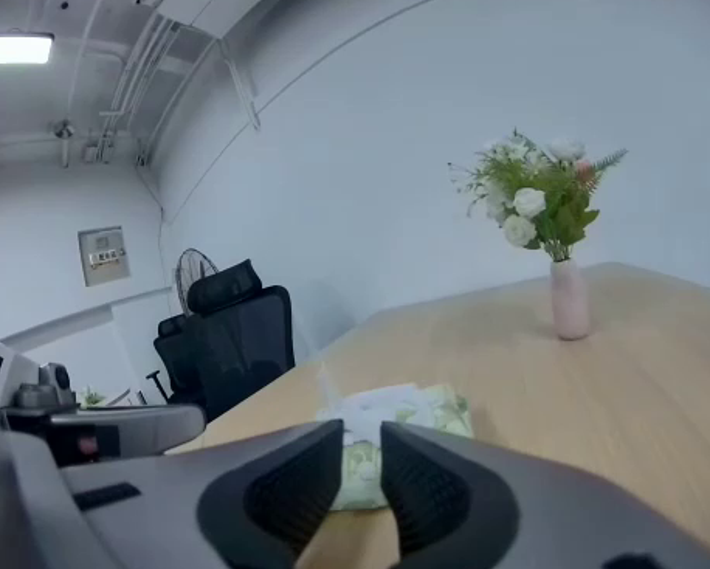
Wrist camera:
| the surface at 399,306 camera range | 102.9 cm |
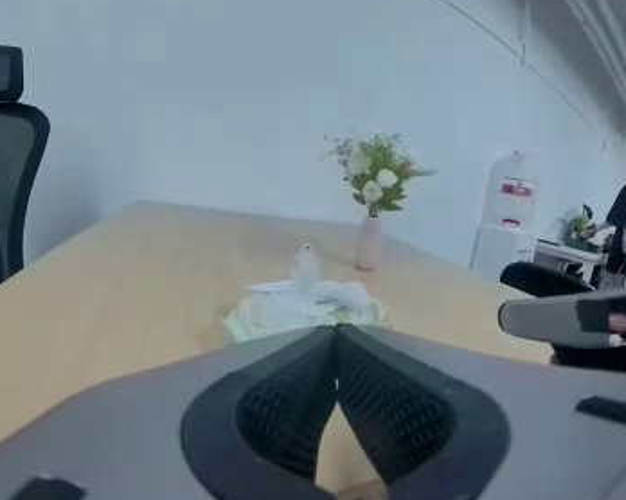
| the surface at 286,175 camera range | 107.4 cm |
